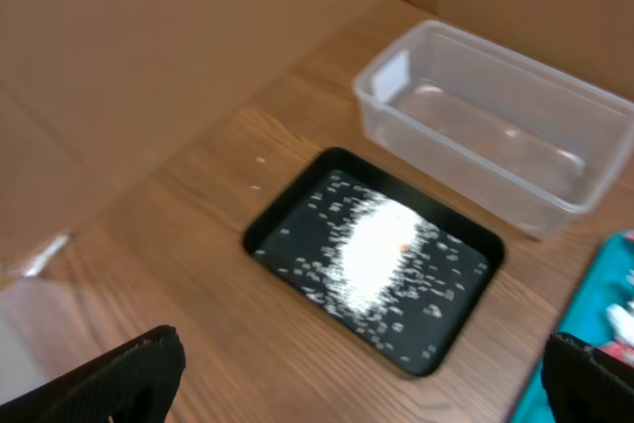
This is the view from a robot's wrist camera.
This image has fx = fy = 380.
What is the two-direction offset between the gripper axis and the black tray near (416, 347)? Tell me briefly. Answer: You'd move 5.7cm to the right and 24.2cm down.
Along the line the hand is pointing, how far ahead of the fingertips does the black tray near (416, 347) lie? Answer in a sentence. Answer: The axial distance from the jaws to the black tray is 23.7cm.
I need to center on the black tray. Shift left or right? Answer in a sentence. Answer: Horizontally, the black tray is offset from the gripper to the right.
